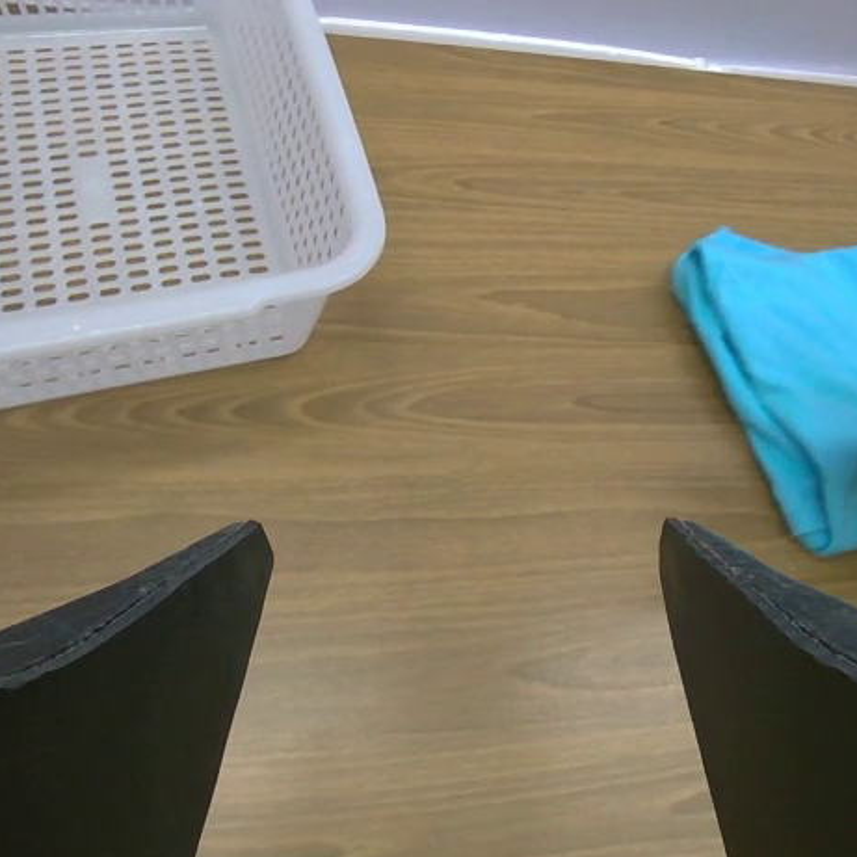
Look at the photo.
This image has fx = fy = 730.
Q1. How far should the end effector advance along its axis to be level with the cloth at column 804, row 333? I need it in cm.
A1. Approximately 25.1 centimetres.

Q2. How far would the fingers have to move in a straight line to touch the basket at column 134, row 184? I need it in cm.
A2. Around 38.4 centimetres, I'd say.

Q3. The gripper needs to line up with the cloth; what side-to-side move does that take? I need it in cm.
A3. My estimate is 19.5 centimetres right.

